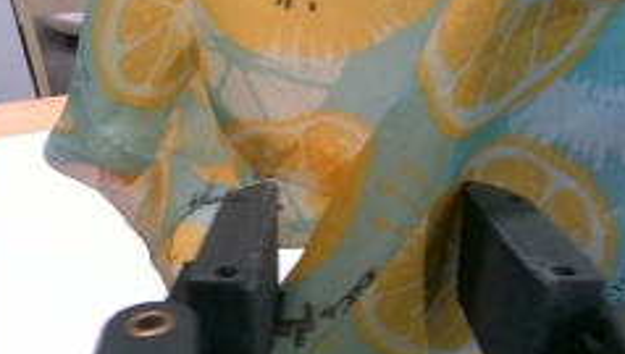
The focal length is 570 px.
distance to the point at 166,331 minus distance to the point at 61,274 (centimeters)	-27.9
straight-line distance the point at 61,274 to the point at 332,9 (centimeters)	29.3
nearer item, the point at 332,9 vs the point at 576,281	point at 576,281
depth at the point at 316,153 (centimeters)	12.6
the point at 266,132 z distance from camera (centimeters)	13.0
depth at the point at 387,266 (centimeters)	9.7
